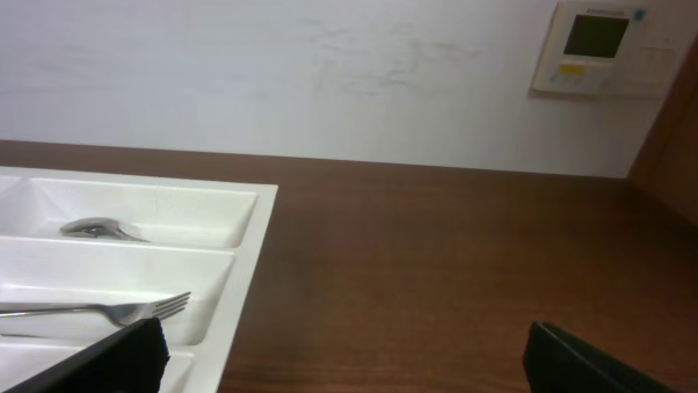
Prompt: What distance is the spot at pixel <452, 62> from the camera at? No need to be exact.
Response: 0.56 m

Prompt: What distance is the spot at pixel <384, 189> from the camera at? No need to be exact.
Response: 0.55 m

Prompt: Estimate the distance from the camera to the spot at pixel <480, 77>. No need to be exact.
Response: 0.58 m

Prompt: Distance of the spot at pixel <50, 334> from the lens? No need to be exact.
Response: 0.28 m

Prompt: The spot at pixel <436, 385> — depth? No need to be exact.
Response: 0.27 m

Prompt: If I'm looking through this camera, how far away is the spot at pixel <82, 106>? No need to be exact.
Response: 0.56 m

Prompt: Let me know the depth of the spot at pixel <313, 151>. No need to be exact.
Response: 0.62 m

